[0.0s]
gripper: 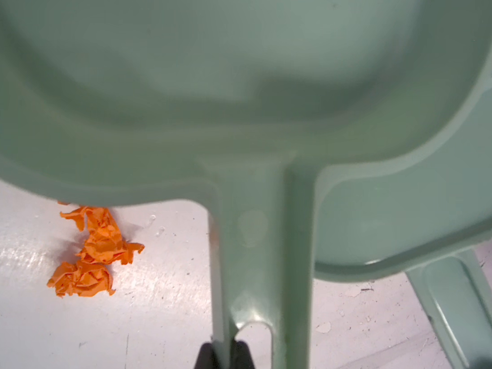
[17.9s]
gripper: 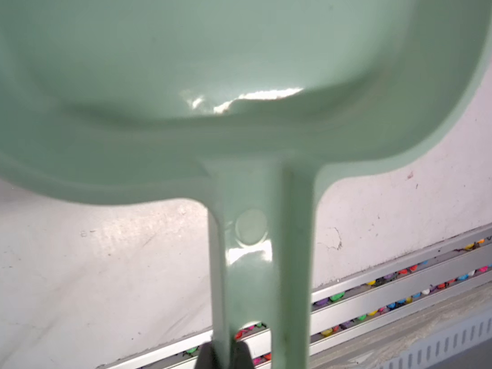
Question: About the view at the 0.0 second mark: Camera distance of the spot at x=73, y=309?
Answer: Depth: 0.186 m.

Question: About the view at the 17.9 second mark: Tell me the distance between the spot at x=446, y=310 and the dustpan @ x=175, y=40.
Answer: It's about 0.330 m.

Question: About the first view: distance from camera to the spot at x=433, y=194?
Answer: Around 0.111 m.

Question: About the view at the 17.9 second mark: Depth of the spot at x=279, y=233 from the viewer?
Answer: Estimated at 0.083 m.

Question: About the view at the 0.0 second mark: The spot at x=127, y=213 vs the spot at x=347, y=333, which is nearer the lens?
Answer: The spot at x=127, y=213.

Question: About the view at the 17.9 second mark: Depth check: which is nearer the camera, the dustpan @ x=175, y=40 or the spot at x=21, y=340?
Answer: The dustpan @ x=175, y=40 is nearer the lens.

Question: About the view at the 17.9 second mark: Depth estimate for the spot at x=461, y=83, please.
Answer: It's roughly 0.089 m from the lens.

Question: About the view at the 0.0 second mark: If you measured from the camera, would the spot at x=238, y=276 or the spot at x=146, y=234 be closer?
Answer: It's the spot at x=238, y=276.

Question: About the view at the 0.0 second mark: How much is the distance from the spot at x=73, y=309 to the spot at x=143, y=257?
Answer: Just about 0.052 m.

